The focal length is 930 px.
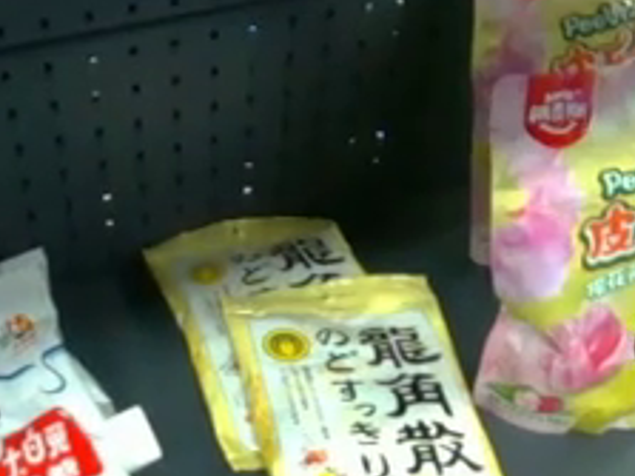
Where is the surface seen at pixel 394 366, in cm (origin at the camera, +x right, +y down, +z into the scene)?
(4.3, 7.4, 53.5)

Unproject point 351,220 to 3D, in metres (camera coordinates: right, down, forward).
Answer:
(0.022, -0.010, 0.658)

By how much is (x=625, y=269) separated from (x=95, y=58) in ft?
0.986

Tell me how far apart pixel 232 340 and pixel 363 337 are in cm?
7.6

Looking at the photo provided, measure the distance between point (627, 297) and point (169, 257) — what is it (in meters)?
0.275

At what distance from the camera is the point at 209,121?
578 millimetres

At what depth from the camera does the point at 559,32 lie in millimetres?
584

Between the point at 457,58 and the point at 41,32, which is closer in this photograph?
the point at 41,32

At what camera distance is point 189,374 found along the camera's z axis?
54.2 centimetres

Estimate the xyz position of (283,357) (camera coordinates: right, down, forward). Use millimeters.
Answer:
(-20, 68, 525)

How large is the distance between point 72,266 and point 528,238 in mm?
288

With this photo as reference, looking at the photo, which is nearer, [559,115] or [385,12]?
[559,115]

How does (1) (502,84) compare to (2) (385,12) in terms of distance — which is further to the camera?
(2) (385,12)

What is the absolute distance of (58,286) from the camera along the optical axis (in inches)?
23.35

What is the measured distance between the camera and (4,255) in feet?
1.859

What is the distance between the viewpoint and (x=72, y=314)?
57.4 centimetres

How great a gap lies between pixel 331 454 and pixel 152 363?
0.435 ft

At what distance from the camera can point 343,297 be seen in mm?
574

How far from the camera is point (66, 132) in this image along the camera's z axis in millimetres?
538

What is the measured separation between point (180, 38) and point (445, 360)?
0.774 ft

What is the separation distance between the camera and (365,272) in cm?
61.5
